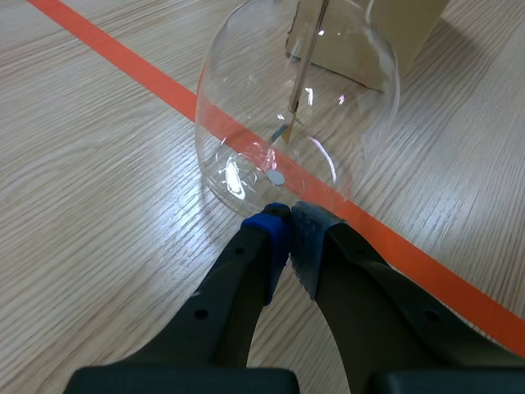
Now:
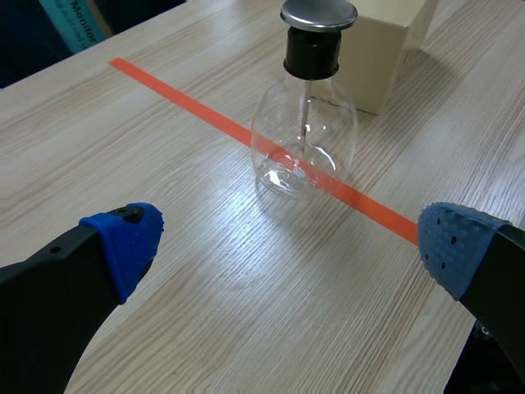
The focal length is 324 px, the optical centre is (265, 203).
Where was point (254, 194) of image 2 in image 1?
[197, 209]
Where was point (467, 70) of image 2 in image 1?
[497, 49]
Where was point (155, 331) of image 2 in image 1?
out of view
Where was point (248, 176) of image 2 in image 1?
[189, 174]
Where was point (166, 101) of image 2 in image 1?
[65, 33]
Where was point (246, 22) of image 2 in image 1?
out of view
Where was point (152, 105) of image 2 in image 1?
[39, 37]
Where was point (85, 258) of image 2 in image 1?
on the gripper
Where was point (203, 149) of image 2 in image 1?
[117, 120]
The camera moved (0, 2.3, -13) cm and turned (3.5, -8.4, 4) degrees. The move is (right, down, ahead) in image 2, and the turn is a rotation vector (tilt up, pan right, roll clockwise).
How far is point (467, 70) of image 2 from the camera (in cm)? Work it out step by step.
Same point in image 1: (497, 49)
Lens distortion: small
With the camera's turn undone = (497, 49) rotated by (-3.5, 8.4, -4) degrees = (556, 37)
Disparity in x = 556 - 467 = 89 px
Pixels from centre = 556 - 265 = 291 px
Depth = (focal length * move right - pixels from centre * move ahead) / disparity = (324 * 0 - 291 * (-13)) / 89 = (0 - (-3783)) / 89 = 3783 / 89 = 42.5 cm
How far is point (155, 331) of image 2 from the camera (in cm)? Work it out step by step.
Same point in image 1: out of view, so can't triangulate
Depth ≈ 24.0 cm
